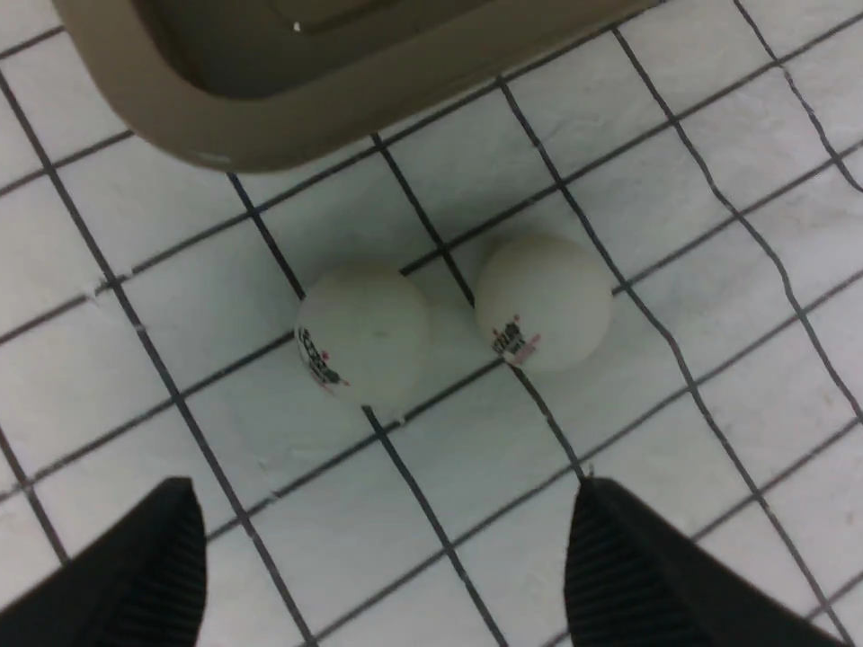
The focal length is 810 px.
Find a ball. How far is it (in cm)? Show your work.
Position in the image: (546, 281)
Endpoints: (475, 304), (611, 304)
Span in the image = 611 − 475 = 136 px
Physical span ≈ 3.9 cm
Depth = focal length × physical span / span in the image = 810 × 3.9 / 136 = 23.2 cm
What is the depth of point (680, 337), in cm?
27.1
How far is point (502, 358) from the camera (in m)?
0.26
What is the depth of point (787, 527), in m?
0.26
